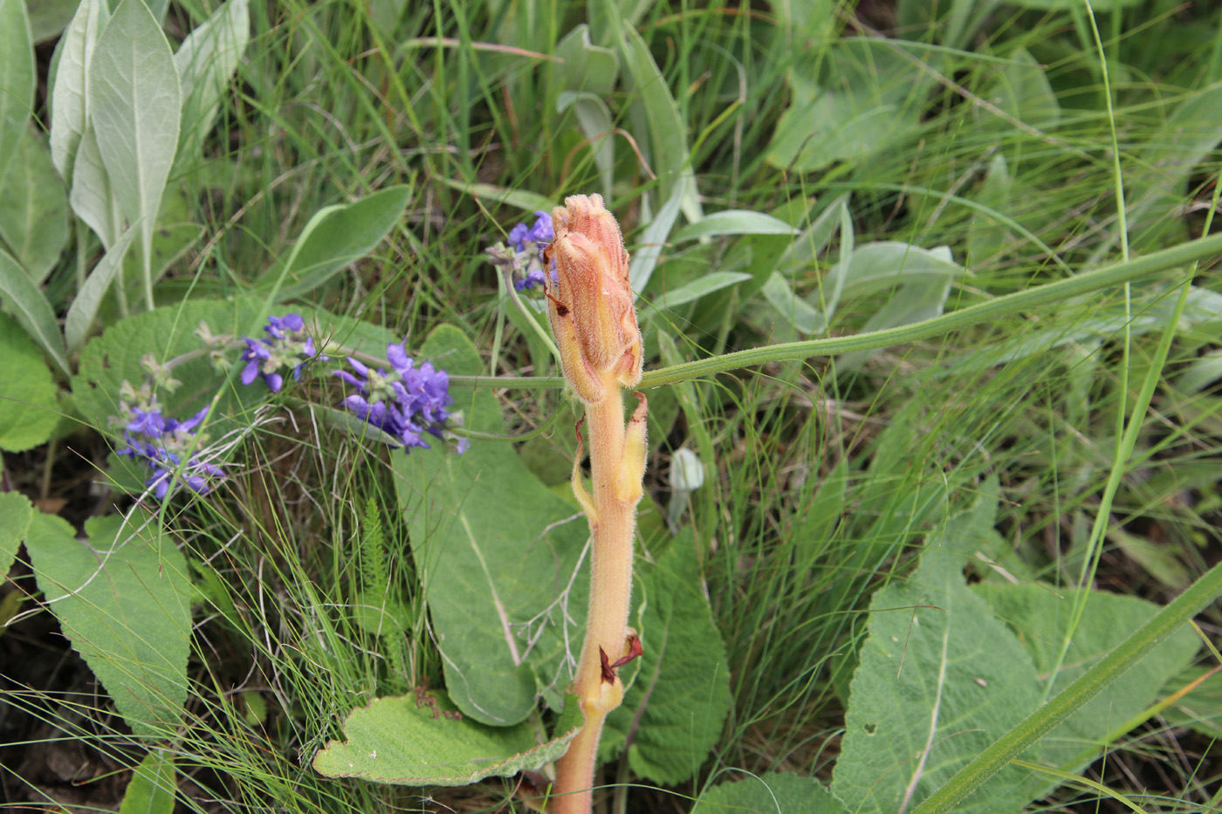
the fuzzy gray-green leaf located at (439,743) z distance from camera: 28.8 cm
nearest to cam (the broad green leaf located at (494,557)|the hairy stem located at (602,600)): the hairy stem
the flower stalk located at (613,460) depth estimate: 26.1 cm
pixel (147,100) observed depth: 31.8 cm
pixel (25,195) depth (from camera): 35.7 cm
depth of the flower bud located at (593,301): 24.1 cm
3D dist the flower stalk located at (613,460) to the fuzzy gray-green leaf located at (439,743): 8.3 cm
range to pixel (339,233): 35.1 cm
